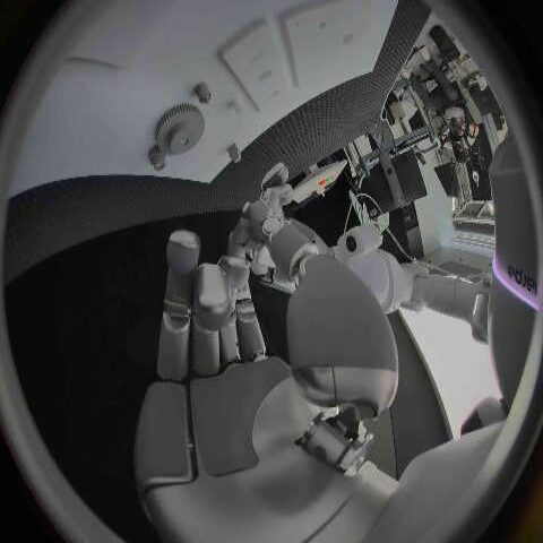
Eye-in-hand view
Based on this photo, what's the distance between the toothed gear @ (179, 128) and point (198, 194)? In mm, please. 218 millimetres
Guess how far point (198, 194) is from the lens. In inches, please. 12.9 inches
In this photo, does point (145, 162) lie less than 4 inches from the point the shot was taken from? no
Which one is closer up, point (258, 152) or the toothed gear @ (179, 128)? the toothed gear @ (179, 128)
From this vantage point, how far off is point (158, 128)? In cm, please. 11.4 centimetres
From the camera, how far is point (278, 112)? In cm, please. 20.4 centimetres
